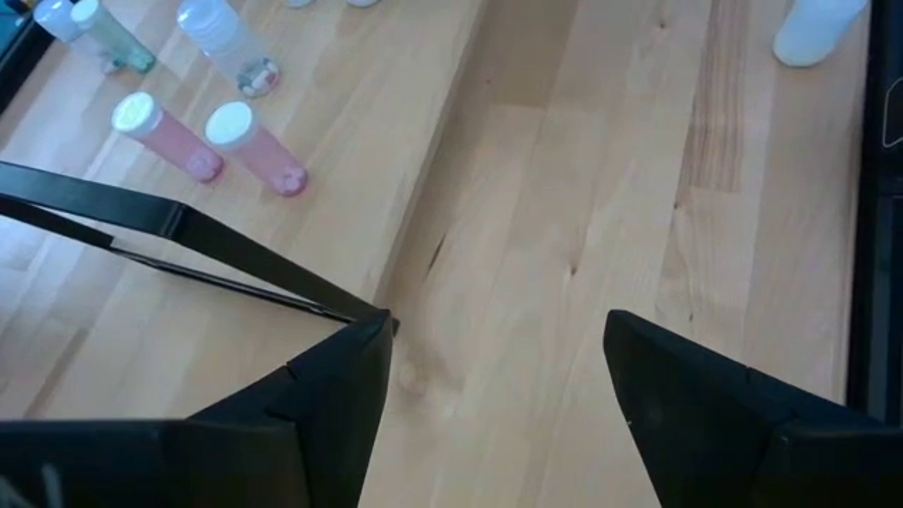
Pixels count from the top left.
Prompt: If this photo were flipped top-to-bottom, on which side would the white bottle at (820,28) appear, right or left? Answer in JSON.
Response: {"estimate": "right"}

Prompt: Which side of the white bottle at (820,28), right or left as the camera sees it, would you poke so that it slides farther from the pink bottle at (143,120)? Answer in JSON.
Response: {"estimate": "left"}

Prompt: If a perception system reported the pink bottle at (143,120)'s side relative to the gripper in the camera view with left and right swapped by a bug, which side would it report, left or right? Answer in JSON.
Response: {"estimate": "right"}

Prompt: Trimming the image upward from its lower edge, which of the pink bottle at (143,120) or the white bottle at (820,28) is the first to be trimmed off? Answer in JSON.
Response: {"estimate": "the pink bottle"}

